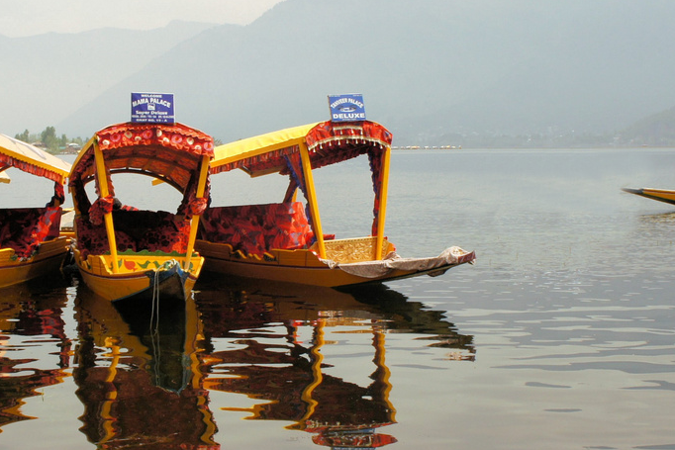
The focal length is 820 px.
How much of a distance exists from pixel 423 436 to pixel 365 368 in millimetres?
3924

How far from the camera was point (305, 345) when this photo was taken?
16.2m

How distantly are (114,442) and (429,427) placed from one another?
13.2 ft

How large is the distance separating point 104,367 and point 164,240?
35.4 ft

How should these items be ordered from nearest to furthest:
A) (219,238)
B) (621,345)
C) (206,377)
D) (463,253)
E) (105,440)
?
1. (105,440)
2. (206,377)
3. (621,345)
4. (463,253)
5. (219,238)

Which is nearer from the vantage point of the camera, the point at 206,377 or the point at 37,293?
the point at 206,377

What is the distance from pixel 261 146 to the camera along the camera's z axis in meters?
22.3

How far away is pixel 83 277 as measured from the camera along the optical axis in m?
23.3

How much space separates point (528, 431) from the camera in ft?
35.4

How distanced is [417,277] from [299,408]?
567 inches

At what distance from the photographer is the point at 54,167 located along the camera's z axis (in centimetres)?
2514

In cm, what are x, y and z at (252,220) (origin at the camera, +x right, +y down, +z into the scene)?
(-265, -13, 2489)

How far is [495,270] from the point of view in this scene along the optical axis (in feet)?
88.3

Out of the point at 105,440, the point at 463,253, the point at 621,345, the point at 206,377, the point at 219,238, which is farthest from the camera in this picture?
the point at 219,238

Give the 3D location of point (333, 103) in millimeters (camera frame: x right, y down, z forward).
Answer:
(-200, -3194, 21801)

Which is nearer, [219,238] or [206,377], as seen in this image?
[206,377]

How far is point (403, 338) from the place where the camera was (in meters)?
16.9

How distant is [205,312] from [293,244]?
15.6 ft

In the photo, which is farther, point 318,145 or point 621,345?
point 318,145

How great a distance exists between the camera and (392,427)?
10898mm

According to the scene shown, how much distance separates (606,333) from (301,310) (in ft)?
22.7

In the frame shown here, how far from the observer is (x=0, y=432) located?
1021 centimetres

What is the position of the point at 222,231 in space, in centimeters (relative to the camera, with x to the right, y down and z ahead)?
(-366, 23, 2539)
